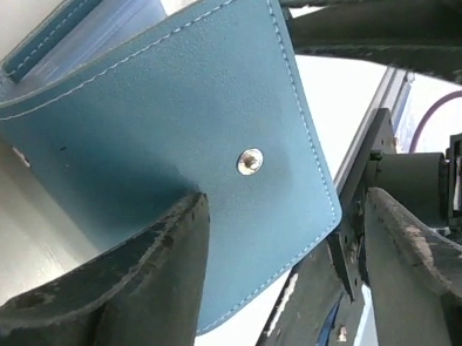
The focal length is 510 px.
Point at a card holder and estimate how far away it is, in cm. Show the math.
Pixel: (175, 117)
Endpoints: (75, 221), (287, 37)
Apparent size = sqrt((287 - 75)**2 + (221 - 37)**2) = 281 px
True size ~ 7.7 cm
Depth = focal length * true size / apparent size = 510 * 7.7 / 281 = 14.0 cm
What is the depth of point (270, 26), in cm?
14.0
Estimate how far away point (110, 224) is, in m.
0.14
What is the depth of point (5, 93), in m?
0.13
